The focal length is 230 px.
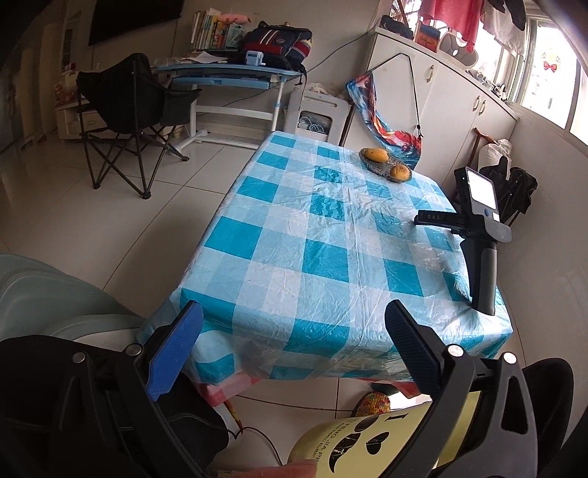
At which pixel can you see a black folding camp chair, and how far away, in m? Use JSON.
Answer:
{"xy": [125, 107], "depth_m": 0.591}

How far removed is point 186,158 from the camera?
45.44 inches

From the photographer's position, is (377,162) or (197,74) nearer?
(377,162)

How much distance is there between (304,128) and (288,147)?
2.950 feet

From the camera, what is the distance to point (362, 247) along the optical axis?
28.5 centimetres

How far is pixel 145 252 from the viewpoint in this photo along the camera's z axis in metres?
0.689

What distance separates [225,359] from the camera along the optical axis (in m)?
0.243

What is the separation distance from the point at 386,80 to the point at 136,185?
4.697 ft

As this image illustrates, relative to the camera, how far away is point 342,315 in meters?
0.204

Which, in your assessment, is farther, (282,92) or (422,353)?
(282,92)

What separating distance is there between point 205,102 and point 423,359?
172.2 cm

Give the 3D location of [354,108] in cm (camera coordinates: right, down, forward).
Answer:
(35.4, -74.4, 110.5)

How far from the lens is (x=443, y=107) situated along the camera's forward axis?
38.09 inches

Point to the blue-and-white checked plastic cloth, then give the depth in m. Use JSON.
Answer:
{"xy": [323, 235], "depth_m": 0.286}

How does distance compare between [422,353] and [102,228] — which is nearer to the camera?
[422,353]

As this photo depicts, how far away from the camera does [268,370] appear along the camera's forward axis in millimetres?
259

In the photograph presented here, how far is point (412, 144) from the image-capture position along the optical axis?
112.2cm

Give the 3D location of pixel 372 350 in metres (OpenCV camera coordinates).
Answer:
(0.081, 0.114, 0.201)

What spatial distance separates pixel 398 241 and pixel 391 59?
3.875 feet
